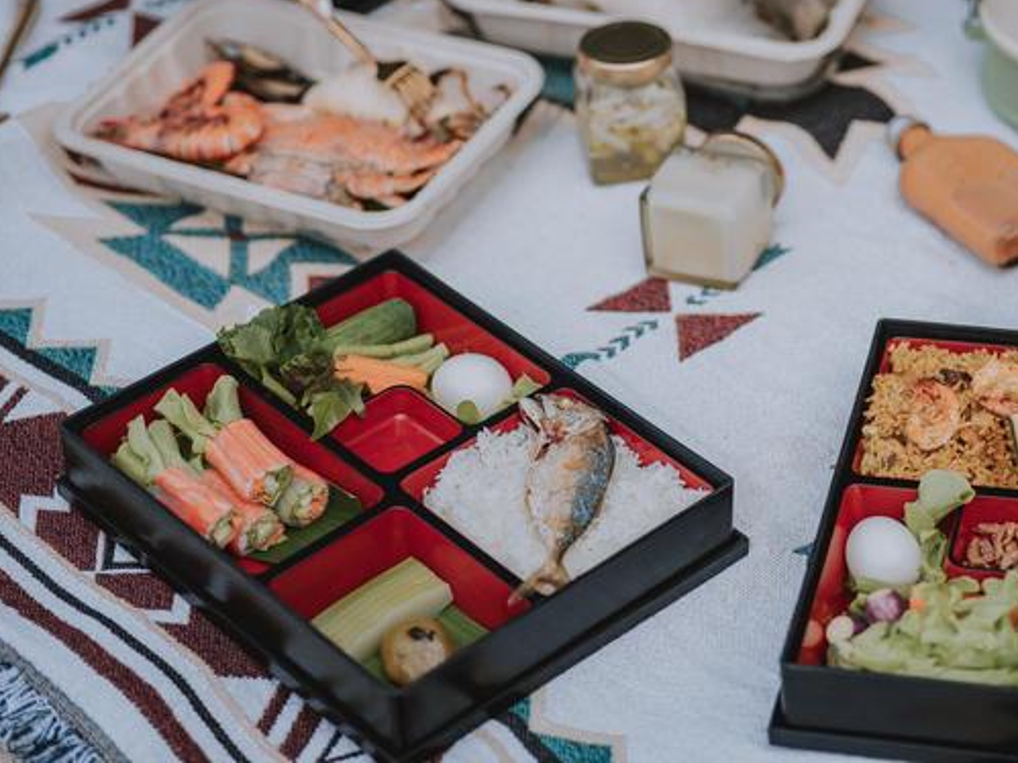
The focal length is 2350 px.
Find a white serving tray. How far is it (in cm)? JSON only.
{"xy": [315, 60], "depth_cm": 143.0}
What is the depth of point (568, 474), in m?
1.086
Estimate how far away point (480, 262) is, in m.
1.306
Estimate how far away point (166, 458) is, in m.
1.120
